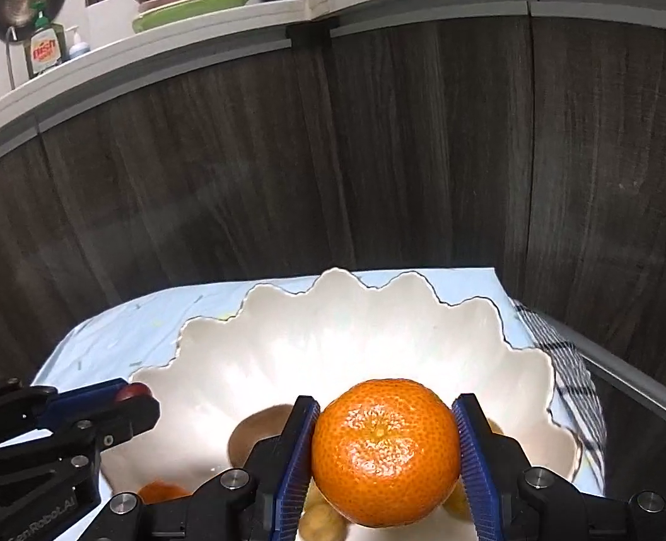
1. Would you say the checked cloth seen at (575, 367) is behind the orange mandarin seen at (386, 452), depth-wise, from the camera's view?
Yep
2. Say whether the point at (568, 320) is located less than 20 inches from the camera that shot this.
Yep
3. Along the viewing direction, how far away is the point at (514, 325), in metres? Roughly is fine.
0.31
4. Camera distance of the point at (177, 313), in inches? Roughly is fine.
17
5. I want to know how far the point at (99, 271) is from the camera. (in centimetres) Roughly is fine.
53
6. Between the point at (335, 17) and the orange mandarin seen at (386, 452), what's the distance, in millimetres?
587
